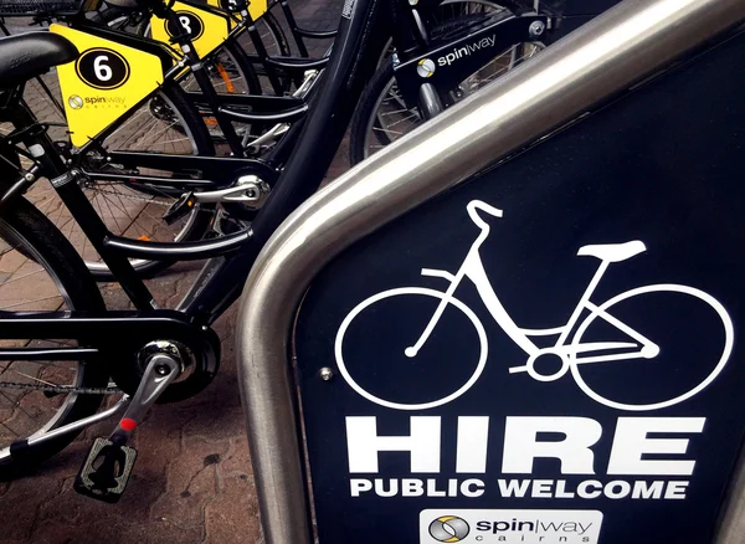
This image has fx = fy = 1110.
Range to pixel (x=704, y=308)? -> 91.8 centimetres
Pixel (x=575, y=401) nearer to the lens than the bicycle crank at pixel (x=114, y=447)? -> yes
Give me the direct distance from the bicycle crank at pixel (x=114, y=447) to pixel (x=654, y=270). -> 78.7 centimetres
